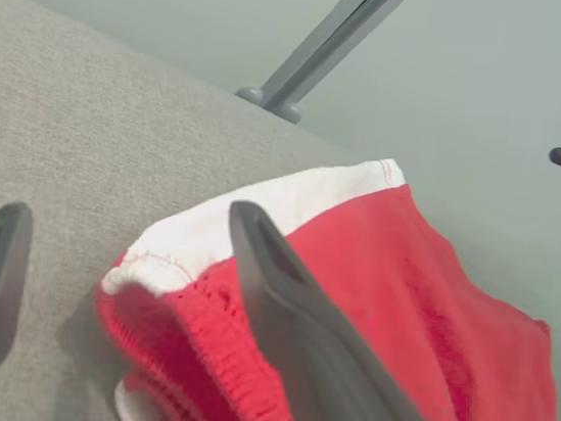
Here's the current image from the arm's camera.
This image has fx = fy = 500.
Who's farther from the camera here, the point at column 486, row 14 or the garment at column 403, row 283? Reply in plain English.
Ranking the point at column 486, row 14 and the garment at column 403, row 283 by depth, the farther comes out as the point at column 486, row 14.
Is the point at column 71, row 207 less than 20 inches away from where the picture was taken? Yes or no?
yes
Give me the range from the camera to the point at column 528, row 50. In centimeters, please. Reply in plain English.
The distance between the lens and the point at column 528, row 50 is 76.9 centimeters.
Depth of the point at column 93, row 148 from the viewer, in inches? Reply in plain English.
The z-distance from the camera to the point at column 93, row 148 is 8.8 inches.
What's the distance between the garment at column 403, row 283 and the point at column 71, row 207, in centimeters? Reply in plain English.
In the real scene, the garment at column 403, row 283 and the point at column 71, row 207 are separated by 18.7 centimeters, point to point.
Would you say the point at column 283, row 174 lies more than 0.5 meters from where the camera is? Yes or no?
no
